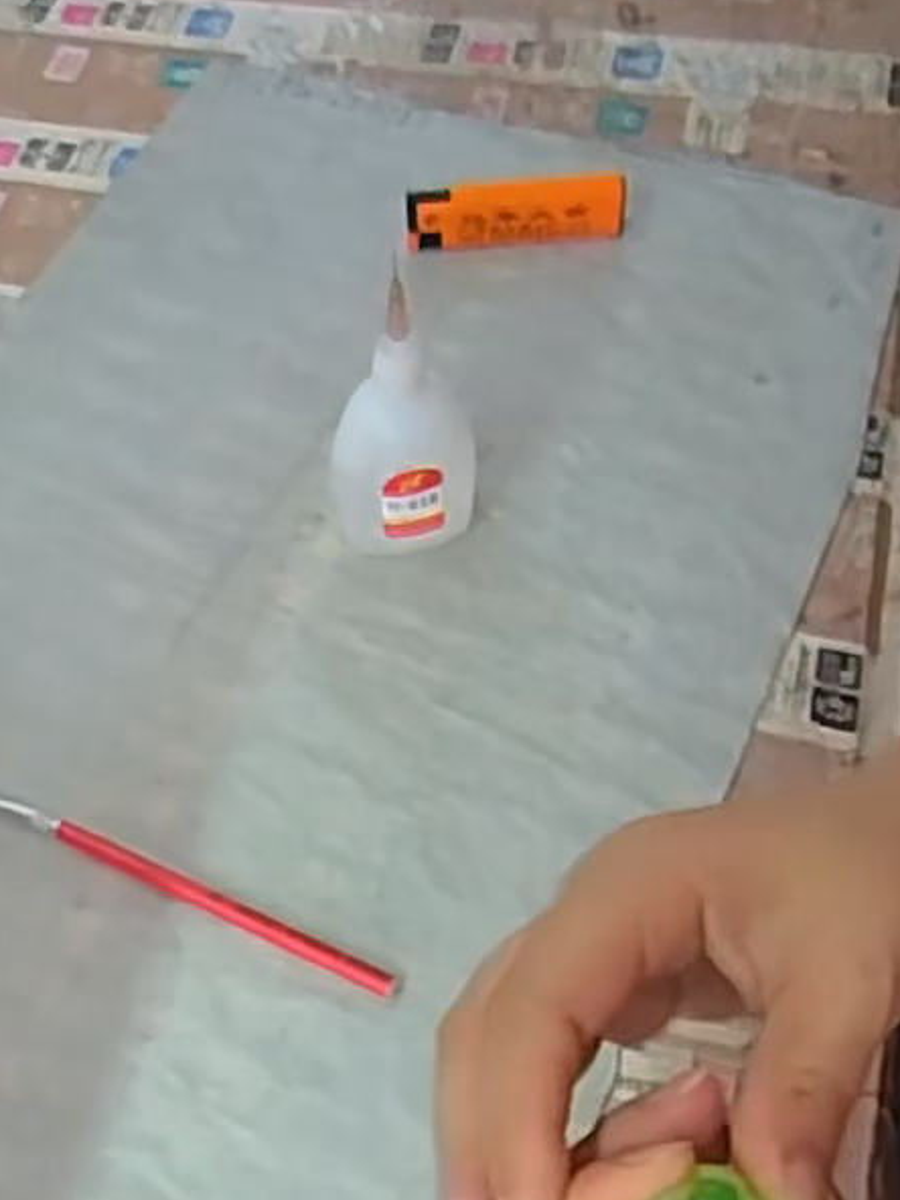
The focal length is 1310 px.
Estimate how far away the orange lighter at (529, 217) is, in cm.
49.2
